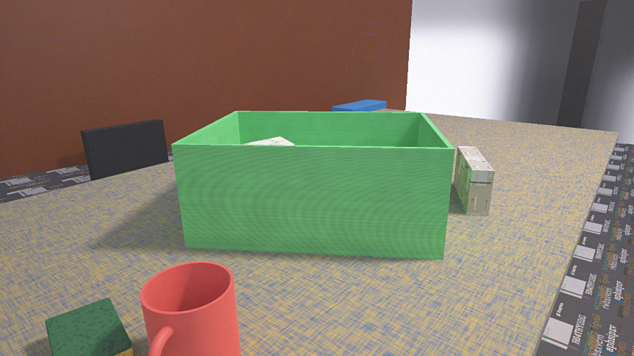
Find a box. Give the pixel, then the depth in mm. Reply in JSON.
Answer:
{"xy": [473, 180], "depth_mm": 700}

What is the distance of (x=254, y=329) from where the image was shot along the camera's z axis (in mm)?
437

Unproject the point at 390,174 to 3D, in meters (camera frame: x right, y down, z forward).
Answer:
(0.103, -0.004, 0.539)

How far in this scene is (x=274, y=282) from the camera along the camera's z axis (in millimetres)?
524

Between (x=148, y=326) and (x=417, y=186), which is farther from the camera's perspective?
(x=417, y=186)

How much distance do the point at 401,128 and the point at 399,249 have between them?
0.319 m

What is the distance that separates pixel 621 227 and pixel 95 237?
257.3 centimetres

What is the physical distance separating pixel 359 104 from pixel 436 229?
1666 millimetres

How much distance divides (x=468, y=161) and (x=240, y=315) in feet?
1.683

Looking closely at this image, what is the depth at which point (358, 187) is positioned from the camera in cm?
55.1

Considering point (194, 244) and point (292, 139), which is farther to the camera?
point (292, 139)

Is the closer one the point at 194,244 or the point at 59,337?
the point at 59,337

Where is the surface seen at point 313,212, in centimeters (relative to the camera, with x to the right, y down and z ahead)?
(-0.6, 5.1, 57.2)

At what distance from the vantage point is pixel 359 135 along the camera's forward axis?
0.823 meters

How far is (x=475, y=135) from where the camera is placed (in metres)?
1.333

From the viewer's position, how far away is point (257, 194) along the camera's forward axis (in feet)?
1.878

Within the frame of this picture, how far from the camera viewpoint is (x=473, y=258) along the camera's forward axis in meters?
0.574

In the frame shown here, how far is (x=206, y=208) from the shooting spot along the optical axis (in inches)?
23.23
